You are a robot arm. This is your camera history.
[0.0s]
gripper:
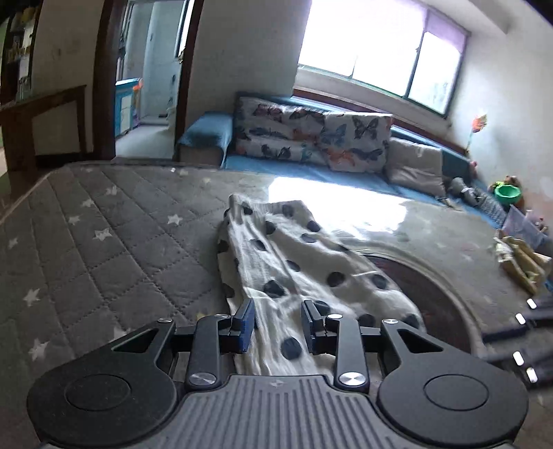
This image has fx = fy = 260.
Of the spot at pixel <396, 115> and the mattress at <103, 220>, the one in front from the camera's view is the mattress at <103, 220>.
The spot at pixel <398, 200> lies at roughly 63 cm from the camera.
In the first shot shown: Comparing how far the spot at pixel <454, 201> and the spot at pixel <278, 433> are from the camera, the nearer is the spot at pixel <278, 433>.
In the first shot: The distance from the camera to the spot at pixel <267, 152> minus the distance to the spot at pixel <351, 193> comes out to 108 cm.
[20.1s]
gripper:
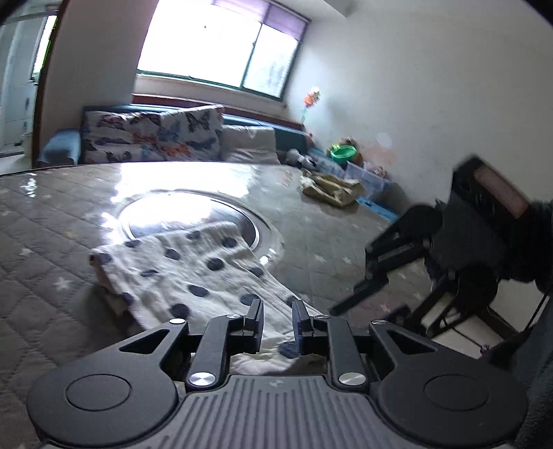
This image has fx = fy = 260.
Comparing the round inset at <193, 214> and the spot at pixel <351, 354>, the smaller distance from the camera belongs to the spot at pixel <351, 354>.
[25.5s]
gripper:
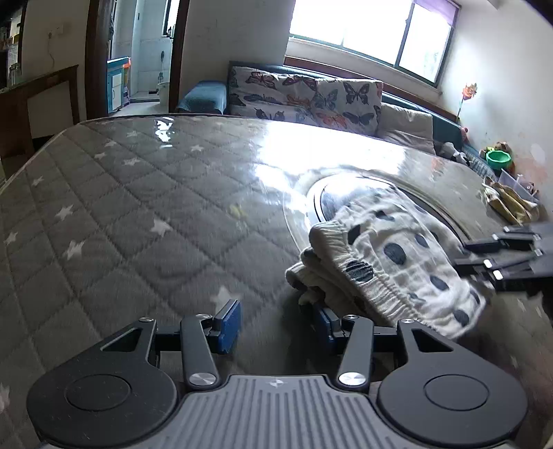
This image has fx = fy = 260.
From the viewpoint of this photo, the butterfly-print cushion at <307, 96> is 173 cm away.
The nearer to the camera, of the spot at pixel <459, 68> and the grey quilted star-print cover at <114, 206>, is the grey quilted star-print cover at <114, 206>.
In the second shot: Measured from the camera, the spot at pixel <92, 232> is 34 cm away.
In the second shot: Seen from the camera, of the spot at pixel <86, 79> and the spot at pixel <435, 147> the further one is the spot at pixel <435, 147>.
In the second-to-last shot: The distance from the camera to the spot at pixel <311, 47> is 292 cm.
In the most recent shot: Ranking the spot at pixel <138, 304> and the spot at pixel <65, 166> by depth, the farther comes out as the spot at pixel <65, 166>.
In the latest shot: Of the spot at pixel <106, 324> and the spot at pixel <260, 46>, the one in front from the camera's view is the spot at pixel <106, 324>.
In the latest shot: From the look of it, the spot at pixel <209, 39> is 157 cm from the camera.
